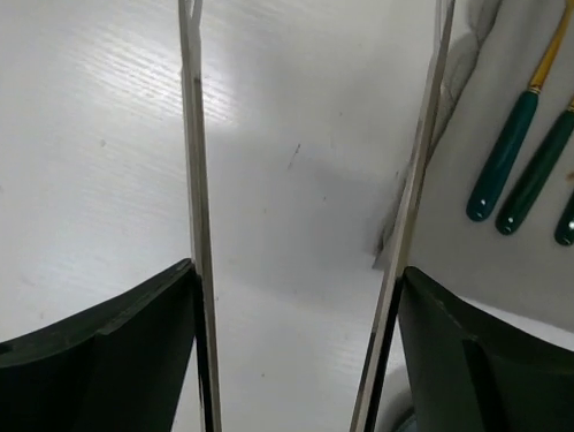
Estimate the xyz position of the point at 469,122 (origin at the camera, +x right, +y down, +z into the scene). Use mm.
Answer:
(107, -54, 257)

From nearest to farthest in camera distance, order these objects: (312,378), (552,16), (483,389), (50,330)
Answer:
(483,389) → (50,330) → (552,16) → (312,378)

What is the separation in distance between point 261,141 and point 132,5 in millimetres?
99

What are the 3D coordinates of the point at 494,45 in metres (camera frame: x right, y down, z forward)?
(0.118, -0.097, 0.250)

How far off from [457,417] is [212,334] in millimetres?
228

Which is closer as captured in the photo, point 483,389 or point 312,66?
point 483,389

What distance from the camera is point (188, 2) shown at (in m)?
0.248

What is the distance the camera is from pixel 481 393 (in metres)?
0.073

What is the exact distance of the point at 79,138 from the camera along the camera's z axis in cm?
26.3

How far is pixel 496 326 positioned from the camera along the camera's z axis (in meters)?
0.090

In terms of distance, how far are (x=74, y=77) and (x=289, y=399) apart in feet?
0.792

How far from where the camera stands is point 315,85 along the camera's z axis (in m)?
0.262

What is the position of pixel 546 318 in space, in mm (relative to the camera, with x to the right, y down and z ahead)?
(178, 70, 296)

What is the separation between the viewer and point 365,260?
289mm

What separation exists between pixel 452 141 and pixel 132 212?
7.61 inches

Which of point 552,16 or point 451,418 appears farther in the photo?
point 552,16

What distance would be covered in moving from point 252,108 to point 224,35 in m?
0.042

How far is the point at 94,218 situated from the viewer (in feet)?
0.901

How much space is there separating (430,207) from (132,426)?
0.213 meters

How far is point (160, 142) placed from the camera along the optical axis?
0.872ft

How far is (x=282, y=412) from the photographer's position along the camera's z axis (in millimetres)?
314

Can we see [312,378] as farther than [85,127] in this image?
Yes

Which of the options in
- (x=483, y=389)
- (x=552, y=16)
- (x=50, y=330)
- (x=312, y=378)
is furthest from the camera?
(x=312, y=378)
